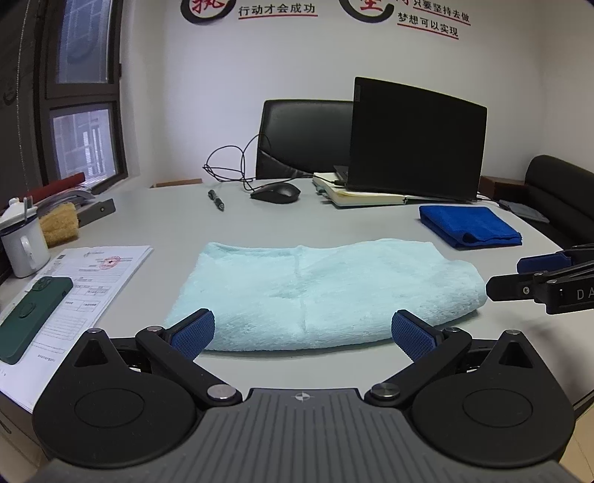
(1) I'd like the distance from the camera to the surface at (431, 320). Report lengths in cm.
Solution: 22.2 cm
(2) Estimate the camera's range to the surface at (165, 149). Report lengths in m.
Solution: 1.690 m
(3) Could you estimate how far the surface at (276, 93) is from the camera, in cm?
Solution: 159.9 cm
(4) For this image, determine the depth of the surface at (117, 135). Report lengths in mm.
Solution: 1361 mm
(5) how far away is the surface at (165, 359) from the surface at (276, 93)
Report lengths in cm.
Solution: 183.2 cm
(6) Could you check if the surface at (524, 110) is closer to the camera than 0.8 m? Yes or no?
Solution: no
